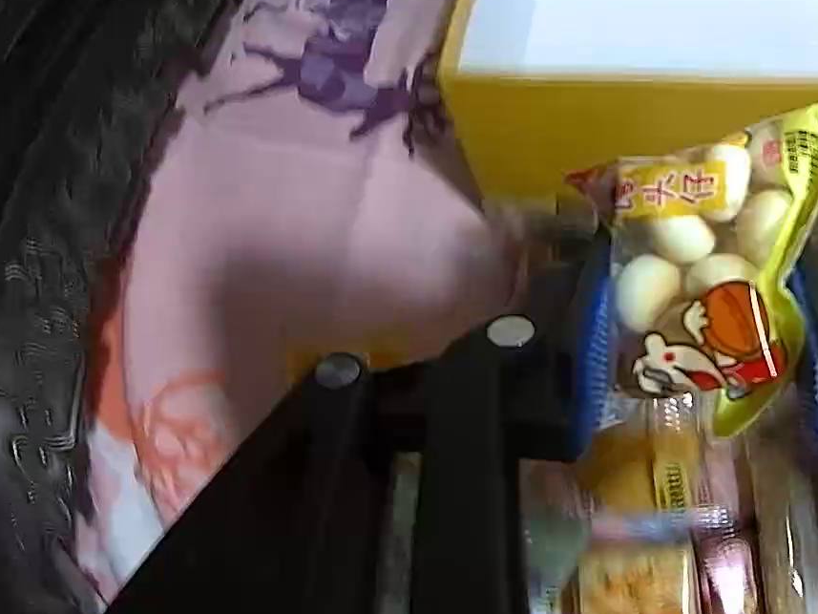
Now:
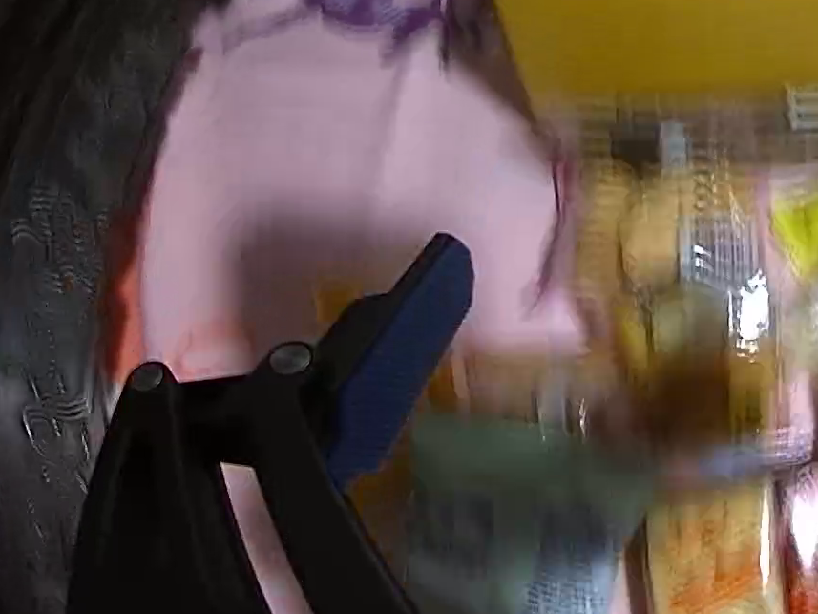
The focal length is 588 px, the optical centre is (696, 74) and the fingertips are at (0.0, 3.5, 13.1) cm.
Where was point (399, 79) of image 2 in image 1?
[368, 159]
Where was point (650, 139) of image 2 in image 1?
[587, 236]
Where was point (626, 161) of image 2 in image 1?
[568, 255]
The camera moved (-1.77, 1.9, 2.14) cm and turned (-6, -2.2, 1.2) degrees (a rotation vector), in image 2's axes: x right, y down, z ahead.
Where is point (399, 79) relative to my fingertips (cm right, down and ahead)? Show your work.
Match in image 1: (368, 159)
Lens distortion: too large to triangulate
Depth: about 30.4 cm
Right of the camera: about -16.9 cm
Down from the camera: about 0.3 cm
From the fingertips = (right, down, depth) - fingertips = (-16.9, 0.3, 30.4) - (0.0, 3.5, 13.1) = (-16.9, -3.2, 17.3) cm
Would the fingertips close on that exact spot? no
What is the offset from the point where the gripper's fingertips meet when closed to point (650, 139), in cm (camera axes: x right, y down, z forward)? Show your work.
Match in image 1: (587, 236)
Lens distortion: too large to triangulate
Depth: about 22.3 cm
Right of the camera = (x - centre x) * depth / focal length = (650 - 696) * 22.3 / 588 = -1.7 cm
Down from the camera = (y - centre y) * depth / focal length = (139 - 74) * 22.3 / 588 = 2.5 cm
From the fingertips = (right, down, depth) - fingertips = (-1.7, 2.5, 22.3) - (0.0, 3.5, 13.1) = (-1.7, -1.0, 9.2) cm
Would the fingertips close on that exact spot? no
